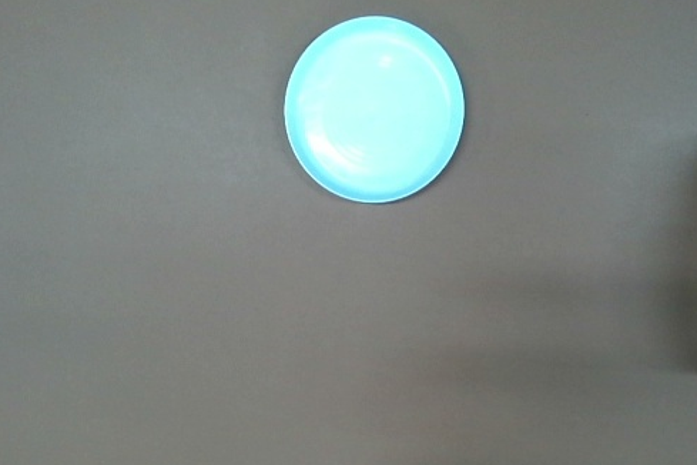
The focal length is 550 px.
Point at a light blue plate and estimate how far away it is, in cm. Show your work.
Pixel: (375, 103)
Opposite edges: (374, 16), (374, 201)
Size in the image = 201 − 16 = 185 px
Actual size ≈ 18.6 cm
Distance from the camera = focal length × actual size / size in the image = 550 × 18.6 / 185 = 55.3 cm
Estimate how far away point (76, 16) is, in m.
0.585
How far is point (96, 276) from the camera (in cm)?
63.1
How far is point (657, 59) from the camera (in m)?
0.561
